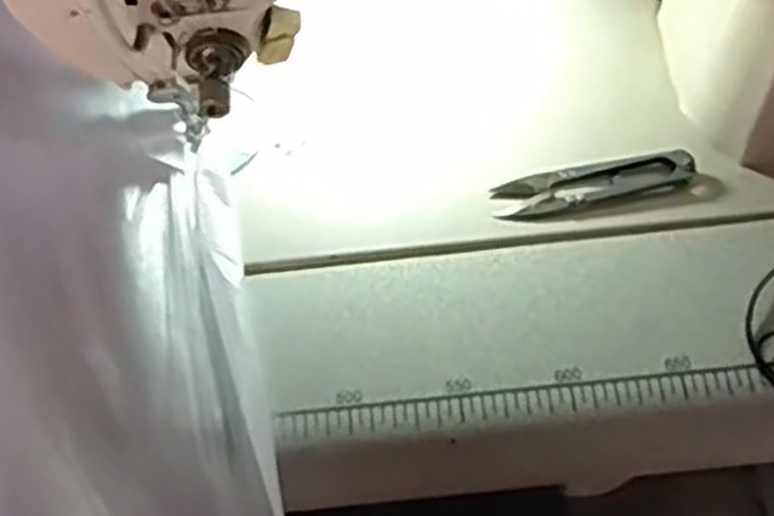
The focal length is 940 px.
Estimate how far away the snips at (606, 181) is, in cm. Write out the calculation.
Edge pixels: (495, 202), (695, 162)
Actual size: about 10.2 cm
Size in the image = sqrt((695 - 495)^2 + (202 - 162)^2) = 204 px
Distance from the camera = focal length * actual size / size in the image = 940 * 10.2 / 204 = 47.0 cm
